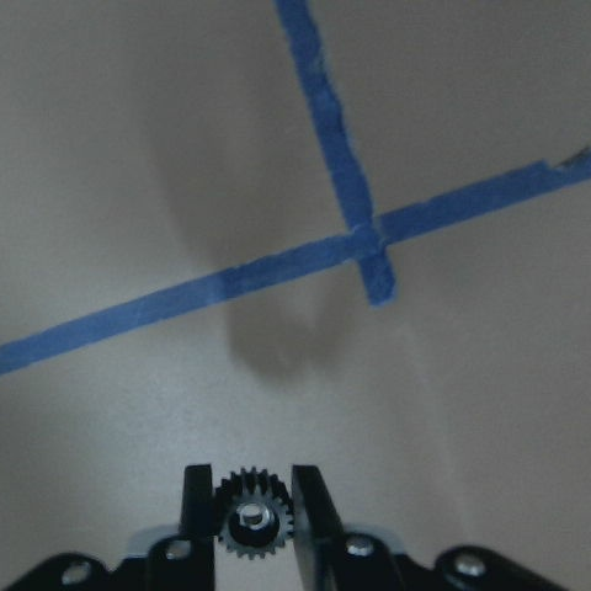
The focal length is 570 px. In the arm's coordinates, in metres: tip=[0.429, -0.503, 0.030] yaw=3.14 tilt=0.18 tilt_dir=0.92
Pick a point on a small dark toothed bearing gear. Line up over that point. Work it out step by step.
Small dark toothed bearing gear: at (254, 504)
Where the gripper would land: (252, 505)
Error right in the image ≈ 0.001 m
Error up in the image ≈ 0.005 m
Image right, in the arm's axes = (cos(yaw), sin(yaw)) = (cos(3.14), sin(3.14)) = (-1.000, 0.002)
Image up, in the arm's axes = (-sin(yaw), cos(yaw)) = (-0.002, -1.000)
Move = error right · image right + error up · image up = 0.001 · (-1.000, 0.002) + 0.005 · (-0.002, -1.000) = (-0.001, -0.005) m
Target = tip + move = (0.429, -0.503) + (-0.001, -0.005) = (0.428, -0.508) m
Distance to move = √((-0.001)² + (-0.005)²) = 0.005 m
Lined up already (within 0.02 m)? 0.005 < 0.02, so yes
